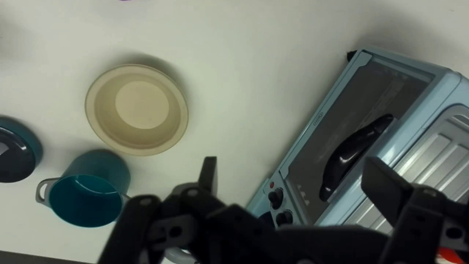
When adding a border on one side to centre the curved black handle @ x=347, y=156, which side is left without a border, right or left? -> left
To tow the curved black handle @ x=347, y=156 toward the nearer side edge of the picture, do you pull it left? -> no
Gust hitting the oven @ x=311, y=123 on its outward-facing side: would it move left or right in the photo? -> left
Adding atmospheric haze in post, where far objects fade toward gray, which of the curved black handle @ x=347, y=156 or the oven @ x=311, y=123 would fade more toward gray? -> the oven
